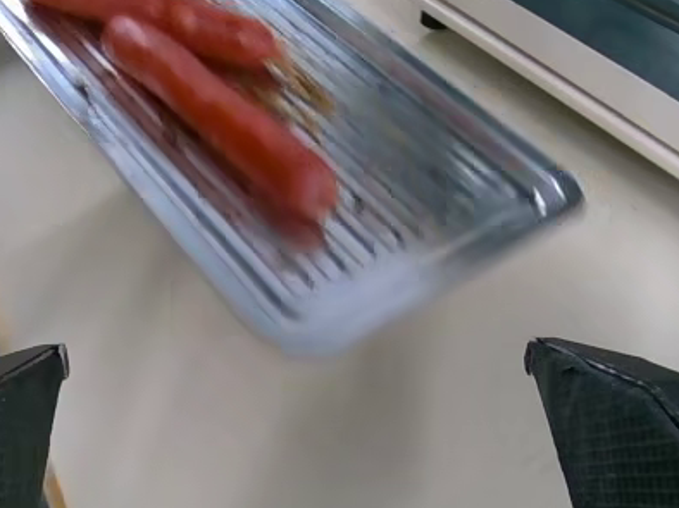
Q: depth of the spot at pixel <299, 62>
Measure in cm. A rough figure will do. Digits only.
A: 24
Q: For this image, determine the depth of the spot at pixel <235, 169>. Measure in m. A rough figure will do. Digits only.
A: 0.20
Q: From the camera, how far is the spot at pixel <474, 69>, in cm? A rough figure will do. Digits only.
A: 41
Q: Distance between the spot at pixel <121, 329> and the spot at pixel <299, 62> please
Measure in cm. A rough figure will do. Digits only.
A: 11
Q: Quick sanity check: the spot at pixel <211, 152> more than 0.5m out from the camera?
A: no
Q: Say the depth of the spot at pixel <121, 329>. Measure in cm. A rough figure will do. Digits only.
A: 24
